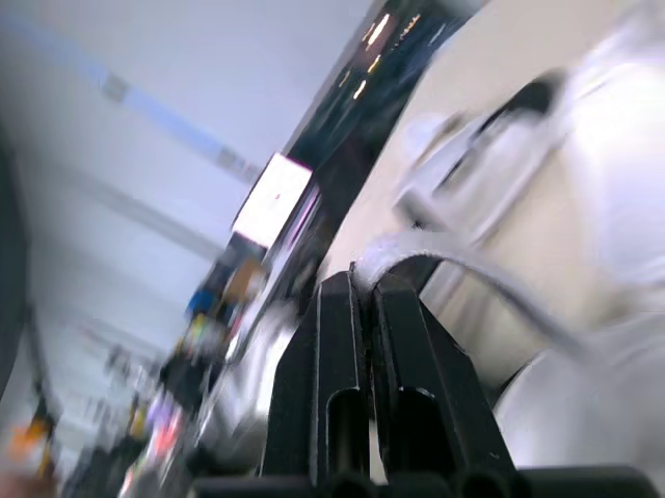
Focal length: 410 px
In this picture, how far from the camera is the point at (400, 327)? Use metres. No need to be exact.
Around 0.07 metres.
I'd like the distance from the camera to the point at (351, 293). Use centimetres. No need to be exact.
I'd say 8 centimetres.
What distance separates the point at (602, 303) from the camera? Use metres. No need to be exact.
0.20 metres from the camera.
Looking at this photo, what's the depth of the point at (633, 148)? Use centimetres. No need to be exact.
Around 24 centimetres.
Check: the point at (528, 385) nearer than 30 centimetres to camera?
Yes.
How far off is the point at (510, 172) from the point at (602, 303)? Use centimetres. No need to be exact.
Just about 13 centimetres.
